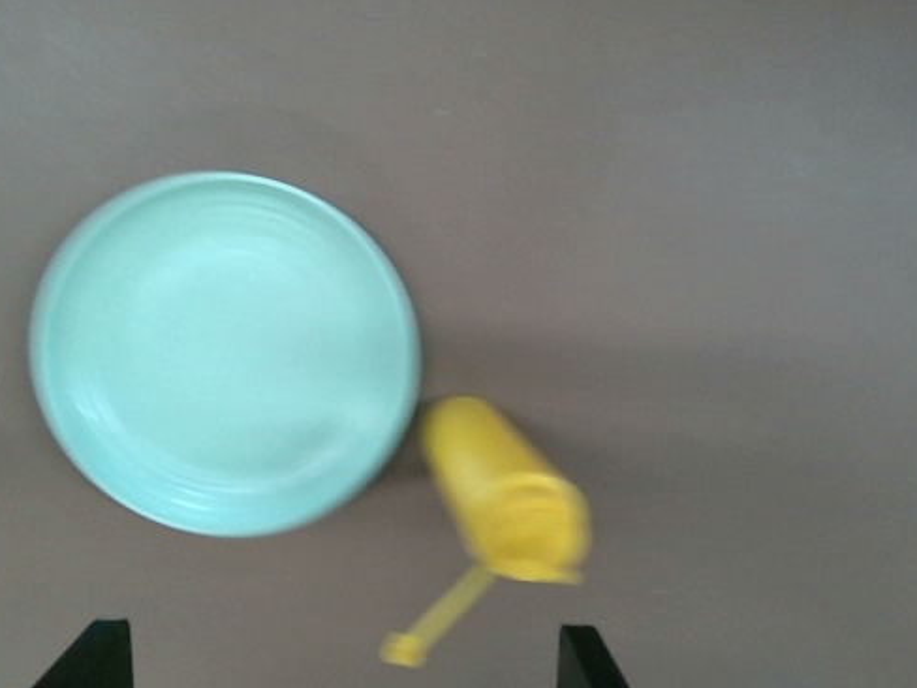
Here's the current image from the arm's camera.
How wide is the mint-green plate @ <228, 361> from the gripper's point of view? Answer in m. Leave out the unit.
0.204
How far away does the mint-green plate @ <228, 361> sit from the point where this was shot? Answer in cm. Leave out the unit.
40.9
